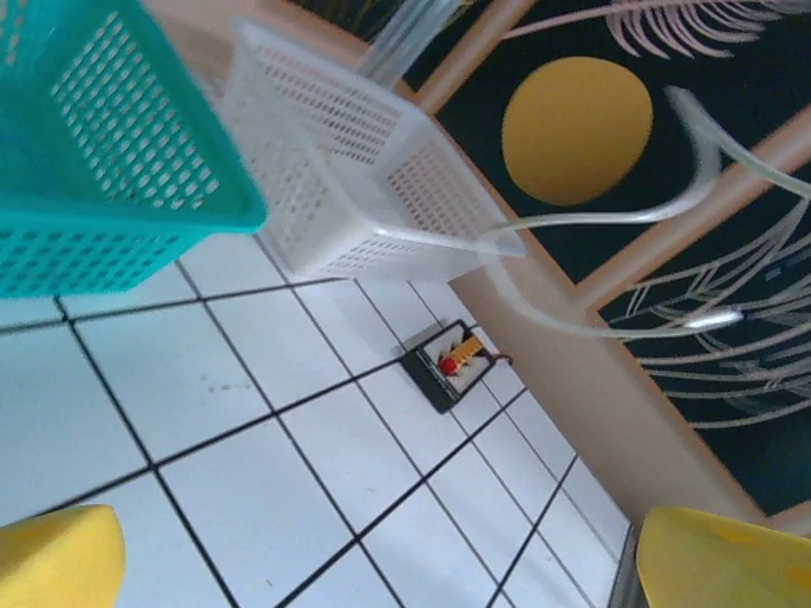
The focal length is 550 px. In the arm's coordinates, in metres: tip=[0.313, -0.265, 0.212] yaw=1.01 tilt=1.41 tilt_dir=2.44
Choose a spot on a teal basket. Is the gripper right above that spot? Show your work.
Teal basket: at (86, 162)
Going straight down, the gripper lands: below the image
Gap right in the image ≈ -0.119 m
Gap up in the image ≈ 0.317 m
Image right, in the arm's axes = (cos(yaw), sin(yaw)) = (cos(1.01), sin(1.01)) = (0.532, 0.847)
Image up, in the arm's axes = (-sin(yaw), cos(yaw)) = (-0.847, 0.532)
Move = gap right * image right + gap up * image up = -0.119 * (0.532, 0.847) + 0.317 * (-0.847, 0.532) = (-0.332, 0.068) m
Target = tip + move = (0.313, -0.265) + (-0.332, 0.068) = (-0.019, -0.197) m
Length of the move = sqrt((-0.332)^2 + 0.068^2) = 0.339 m
Lined up (within 0.02 m)? 0.339 >= 0.02, so no
